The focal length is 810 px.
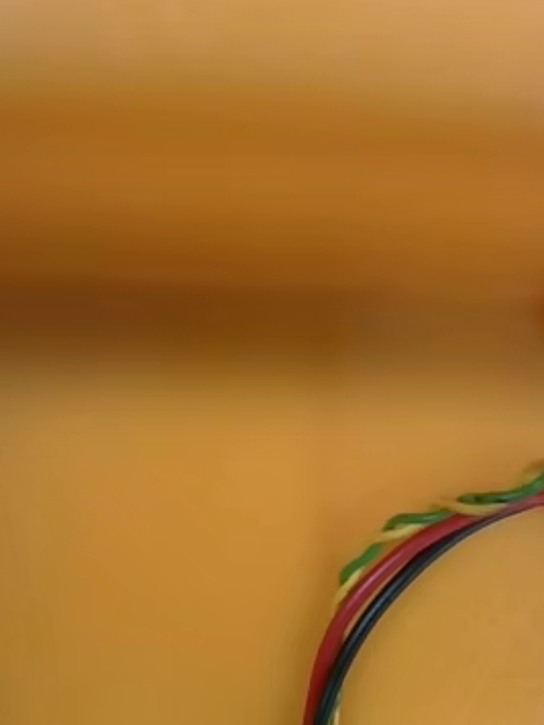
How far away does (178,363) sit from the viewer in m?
0.089

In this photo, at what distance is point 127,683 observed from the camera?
91mm

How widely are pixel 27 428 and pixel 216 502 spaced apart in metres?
0.022

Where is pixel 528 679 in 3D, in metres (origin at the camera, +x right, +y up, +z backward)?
(0.032, -0.039, -0.094)

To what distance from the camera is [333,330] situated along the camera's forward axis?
0.090 m

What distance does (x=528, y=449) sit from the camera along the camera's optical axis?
0.092 m

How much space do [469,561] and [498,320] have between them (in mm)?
28

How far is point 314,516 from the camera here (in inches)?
3.57

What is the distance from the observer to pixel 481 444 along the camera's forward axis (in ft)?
0.299

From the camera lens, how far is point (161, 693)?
9.1 cm

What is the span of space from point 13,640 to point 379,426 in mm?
49

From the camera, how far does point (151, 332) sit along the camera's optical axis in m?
0.089

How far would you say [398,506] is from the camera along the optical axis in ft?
0.299

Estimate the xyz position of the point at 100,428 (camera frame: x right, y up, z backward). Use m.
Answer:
(-0.019, -0.007, -0.089)

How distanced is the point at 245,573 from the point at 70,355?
31 millimetres

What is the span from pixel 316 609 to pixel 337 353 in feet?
0.098

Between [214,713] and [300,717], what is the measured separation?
1.0cm

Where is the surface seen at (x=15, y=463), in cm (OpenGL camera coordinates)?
(-2.8, -1.1, -8.9)
